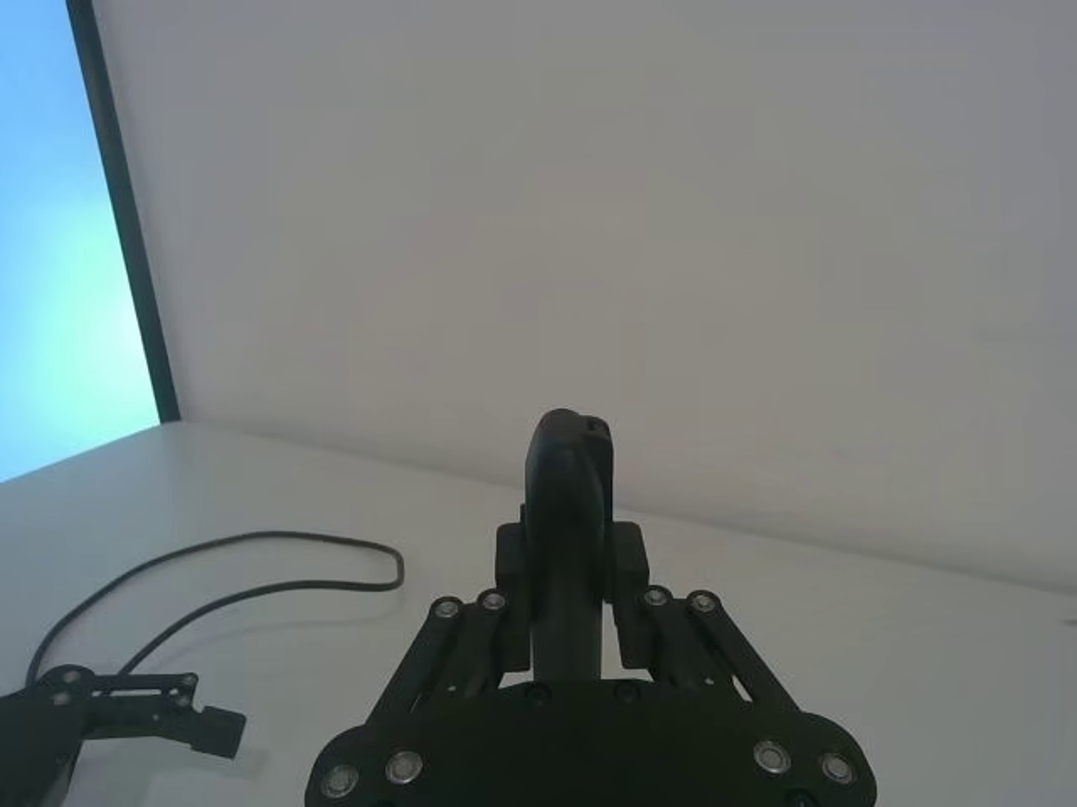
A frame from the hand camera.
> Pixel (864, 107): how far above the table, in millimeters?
about 309 millimeters
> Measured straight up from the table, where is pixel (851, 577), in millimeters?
about 0 millimeters
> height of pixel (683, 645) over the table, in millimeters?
about 195 millimeters
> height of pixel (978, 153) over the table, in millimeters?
about 280 millimeters
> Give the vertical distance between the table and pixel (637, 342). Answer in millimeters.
about 142 millimeters
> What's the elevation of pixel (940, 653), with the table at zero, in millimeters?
about 0 millimeters
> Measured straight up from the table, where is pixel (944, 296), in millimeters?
about 192 millimeters
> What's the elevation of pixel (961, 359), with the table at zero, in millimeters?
about 150 millimeters
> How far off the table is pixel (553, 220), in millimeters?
about 236 millimeters
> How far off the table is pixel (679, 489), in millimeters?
about 17 millimeters
